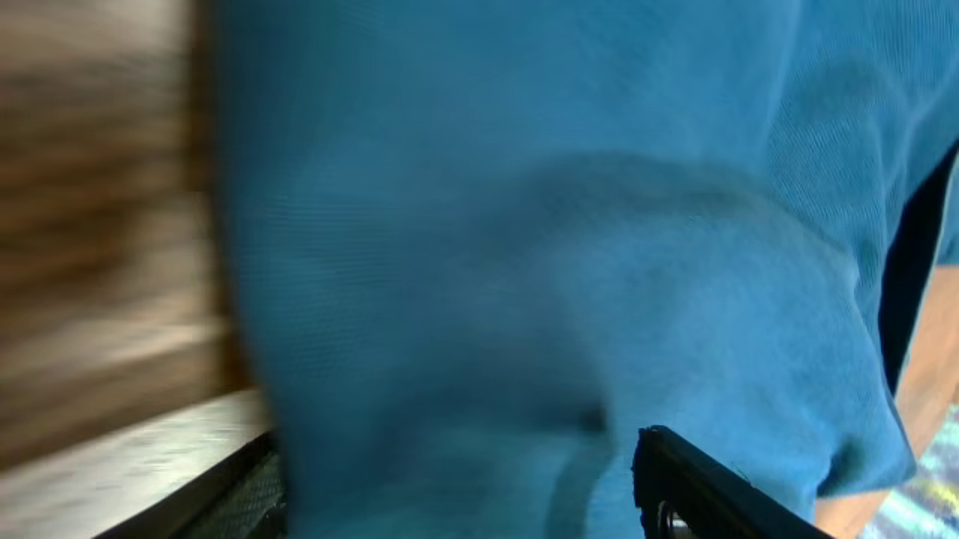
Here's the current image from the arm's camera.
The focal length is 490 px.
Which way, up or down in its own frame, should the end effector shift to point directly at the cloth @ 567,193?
Shift up.
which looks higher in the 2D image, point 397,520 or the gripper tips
The gripper tips are higher in the 2D image.
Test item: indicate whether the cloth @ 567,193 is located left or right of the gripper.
Right, no doubt.
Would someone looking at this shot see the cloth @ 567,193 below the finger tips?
No.
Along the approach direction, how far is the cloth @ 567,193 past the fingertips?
Roughly 3.4 centimetres ahead of the tips.
